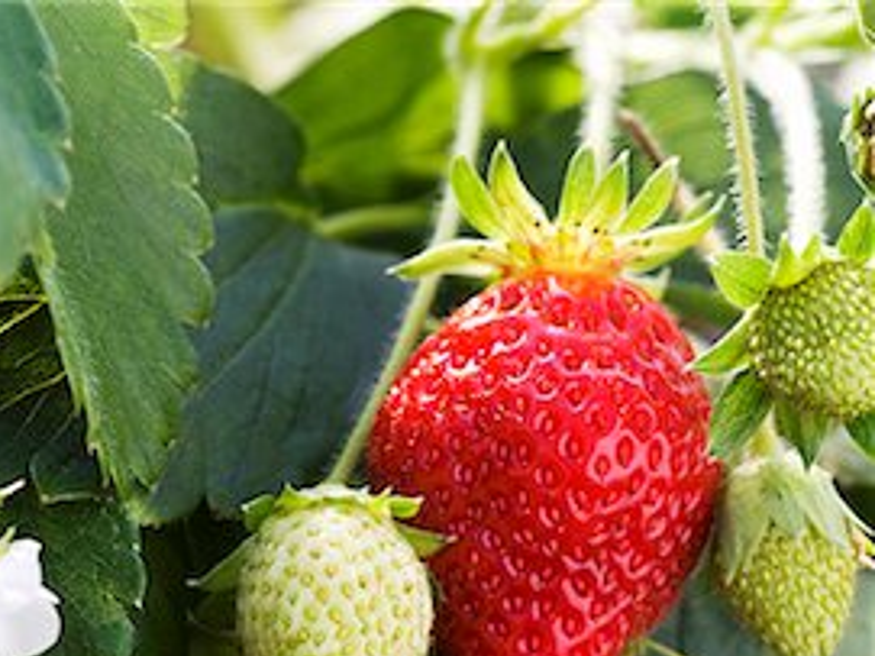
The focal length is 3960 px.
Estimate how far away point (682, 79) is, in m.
0.46
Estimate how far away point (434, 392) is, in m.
0.37
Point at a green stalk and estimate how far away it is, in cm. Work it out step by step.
Pixel: (424, 285)
Edges: (347, 479), (489, 59)
Size in the image = sqrt((489 - 347)^2 + (479 - 59)^2) = 443 px
Actual size ≈ 4.6 cm
Distance from the camera = focal length * actual size / size in the image = 3960 * 4.6 / 443 = 41.1 cm
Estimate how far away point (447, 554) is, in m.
0.36
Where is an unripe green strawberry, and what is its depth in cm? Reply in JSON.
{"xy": [334, 609], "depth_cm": 34.6}
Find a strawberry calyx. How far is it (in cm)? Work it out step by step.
Pixel: (573, 227)
Edges: (398, 269), (715, 214)
Size in the image = sqrt((715 - 398)^2 + (269 - 214)^2) = 322 px
Actual size ≈ 3.0 cm
Distance from the camera = focal length * actual size / size in the image = 3960 * 3.0 / 322 = 36.9 cm
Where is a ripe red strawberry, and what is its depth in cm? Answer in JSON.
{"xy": [550, 470], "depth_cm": 35.9}
